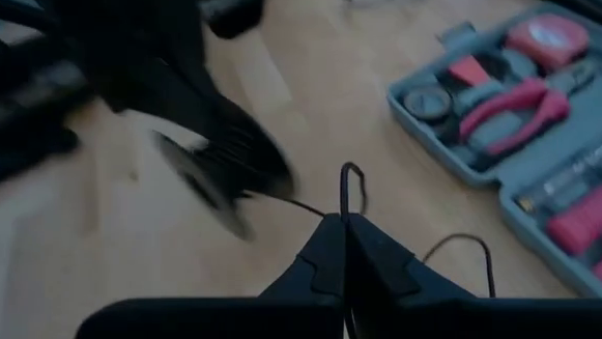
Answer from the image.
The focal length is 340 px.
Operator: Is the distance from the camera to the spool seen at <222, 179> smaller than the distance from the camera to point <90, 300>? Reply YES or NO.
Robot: YES.
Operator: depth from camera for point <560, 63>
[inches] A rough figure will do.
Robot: 11
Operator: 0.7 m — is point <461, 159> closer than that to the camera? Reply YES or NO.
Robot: YES.
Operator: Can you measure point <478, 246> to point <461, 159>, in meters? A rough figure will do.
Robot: 0.07
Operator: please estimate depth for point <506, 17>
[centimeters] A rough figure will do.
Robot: 36
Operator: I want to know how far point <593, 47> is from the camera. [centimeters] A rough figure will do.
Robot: 29
